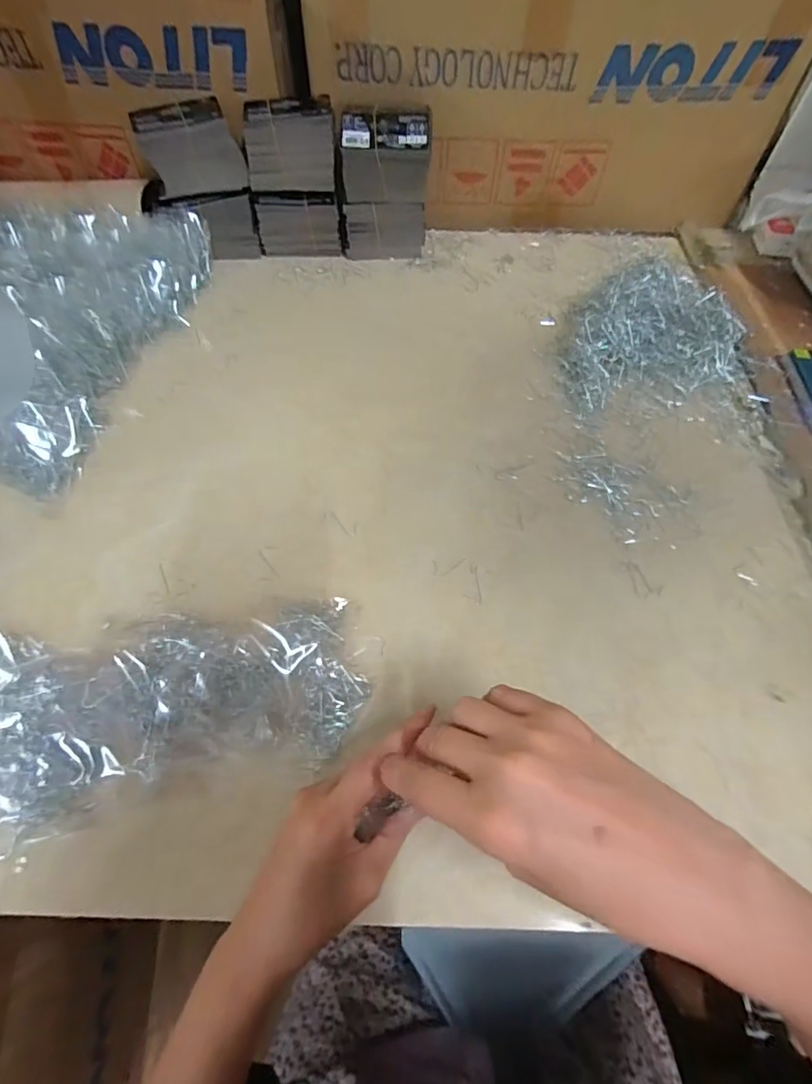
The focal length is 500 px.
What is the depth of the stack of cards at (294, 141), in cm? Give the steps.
Edge pixels: (286, 99), (286, 193)
Real span ≈ 10.9 cm
Span in the image = 193 − 99 = 94 px
Depth = focal length × real span / span in the image = 500 × 10.9 / 94 = 58.0 cm
